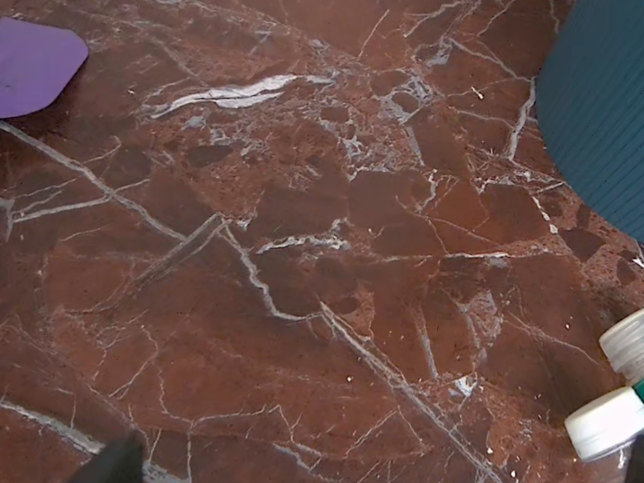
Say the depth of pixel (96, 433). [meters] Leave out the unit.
0.297
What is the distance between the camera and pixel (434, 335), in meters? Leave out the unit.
0.330
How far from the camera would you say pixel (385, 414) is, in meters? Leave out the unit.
0.311
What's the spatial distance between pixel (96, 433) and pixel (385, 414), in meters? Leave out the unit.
0.143
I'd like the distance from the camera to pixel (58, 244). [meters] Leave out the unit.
0.330
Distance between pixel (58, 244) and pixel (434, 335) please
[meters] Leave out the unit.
0.218
